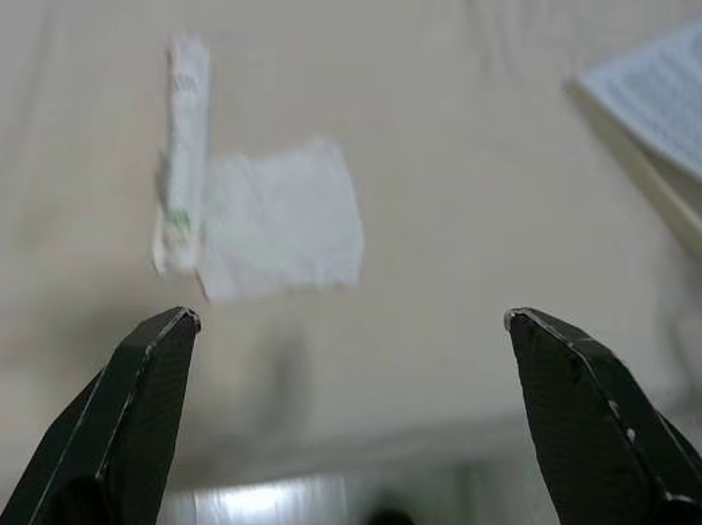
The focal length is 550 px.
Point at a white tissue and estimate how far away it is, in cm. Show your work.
Position in the image: (284, 230)
Edges: (205, 228), (357, 208)
Span in the image = √((357 − 205)² + (228 − 208)²) = 153 px
Actual span ≈ 8.8 cm
Depth = focal length × actual span / span in the image = 550 × 8.8 / 153 = 31.6 cm
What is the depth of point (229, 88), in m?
0.335
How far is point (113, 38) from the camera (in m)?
0.334
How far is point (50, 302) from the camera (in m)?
0.275
